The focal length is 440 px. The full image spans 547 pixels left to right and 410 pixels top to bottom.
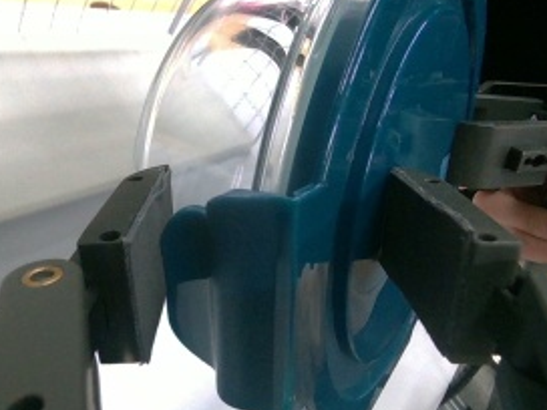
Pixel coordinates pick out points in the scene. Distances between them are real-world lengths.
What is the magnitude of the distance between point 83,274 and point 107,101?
1.040 feet

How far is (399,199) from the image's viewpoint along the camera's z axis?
0.105 meters

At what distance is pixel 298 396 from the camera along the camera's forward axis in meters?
0.096

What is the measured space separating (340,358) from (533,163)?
0.109 meters

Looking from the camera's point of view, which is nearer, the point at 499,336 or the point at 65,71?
the point at 499,336

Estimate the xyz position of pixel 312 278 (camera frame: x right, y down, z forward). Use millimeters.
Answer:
(8, 15, 92)

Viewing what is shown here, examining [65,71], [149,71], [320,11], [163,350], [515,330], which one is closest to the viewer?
[515,330]

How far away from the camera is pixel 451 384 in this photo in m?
0.432

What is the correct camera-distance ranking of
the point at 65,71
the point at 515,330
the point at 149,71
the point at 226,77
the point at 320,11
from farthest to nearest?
the point at 149,71, the point at 65,71, the point at 226,77, the point at 320,11, the point at 515,330

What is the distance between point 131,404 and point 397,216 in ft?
0.691

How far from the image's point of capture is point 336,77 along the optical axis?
0.090m

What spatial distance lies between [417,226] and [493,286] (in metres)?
0.021

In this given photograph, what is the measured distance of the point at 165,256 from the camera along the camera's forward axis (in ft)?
0.312

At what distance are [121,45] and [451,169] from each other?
0.355m

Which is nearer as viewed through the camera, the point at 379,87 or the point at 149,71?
the point at 379,87

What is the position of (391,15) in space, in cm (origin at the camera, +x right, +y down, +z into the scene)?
(2.6, -4.2, 9.9)

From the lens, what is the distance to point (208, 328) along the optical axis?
103mm

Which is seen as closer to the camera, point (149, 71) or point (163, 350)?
point (163, 350)

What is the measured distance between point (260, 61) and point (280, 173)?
0.111 ft

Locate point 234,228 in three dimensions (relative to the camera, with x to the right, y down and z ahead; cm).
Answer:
(-0.8, 0.5, 8.5)

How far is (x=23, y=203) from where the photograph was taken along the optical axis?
26.2 cm

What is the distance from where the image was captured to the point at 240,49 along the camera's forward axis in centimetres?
11.9

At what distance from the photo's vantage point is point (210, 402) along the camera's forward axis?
274mm
